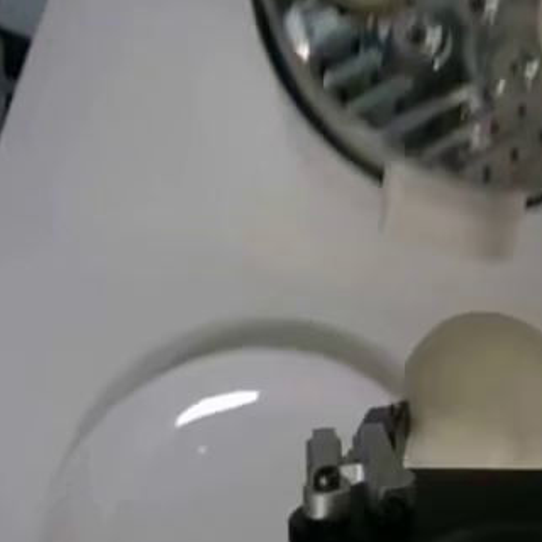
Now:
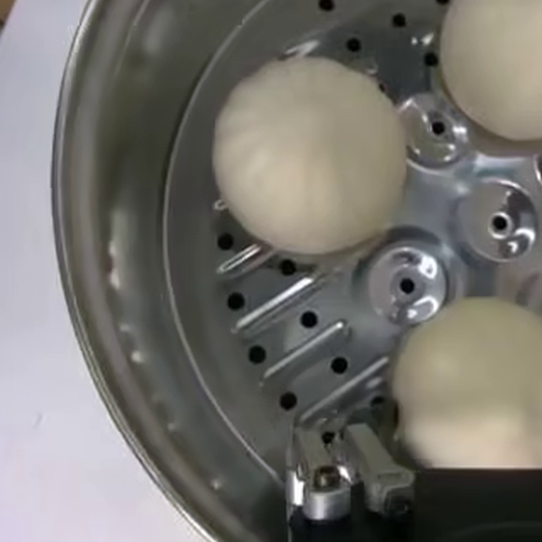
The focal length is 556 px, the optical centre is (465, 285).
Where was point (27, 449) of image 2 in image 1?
[128, 164]
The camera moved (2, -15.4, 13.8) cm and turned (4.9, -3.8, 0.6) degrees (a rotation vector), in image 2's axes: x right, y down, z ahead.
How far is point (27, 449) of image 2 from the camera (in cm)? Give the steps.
Match in image 1: (128, 164)
Lens distortion: small
Without the rotation = (128, 164) rotated by (-4.9, 3.8, -0.6) degrees = (180, 220)
Parallax in y = 220 - 449 = -229 px
Pixels from centre = 220 - 285 = -65 px
Depth = (focal length * move down - pixels from centre * move ahead) / parallax = (556 * (-15.4) - (-65) * 13.8) / (-229) = (-8562.4 - (-897)) / (-229) = -7665.4 / (-229) = 33.5 cm
